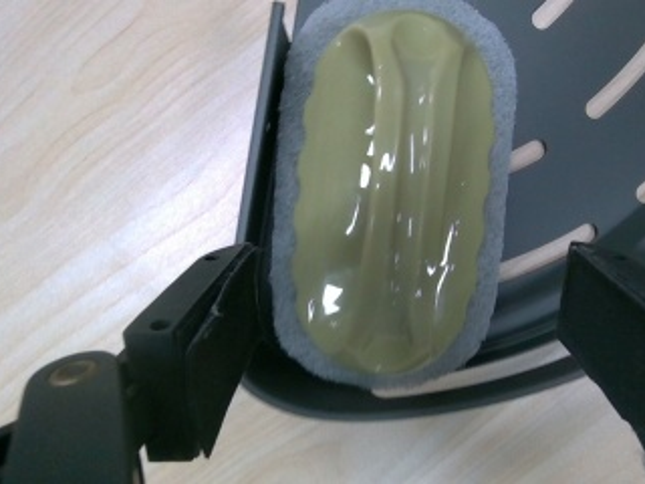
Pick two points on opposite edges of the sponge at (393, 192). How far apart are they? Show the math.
Physical size ≈ 7.5 cm
Endpoints: (276, 185), (504, 200)
Apparent size = √((504 − 276)² + (200 − 185)²) = 228 px
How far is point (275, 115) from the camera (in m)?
0.147
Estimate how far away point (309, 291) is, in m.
0.135
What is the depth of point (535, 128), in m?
0.171
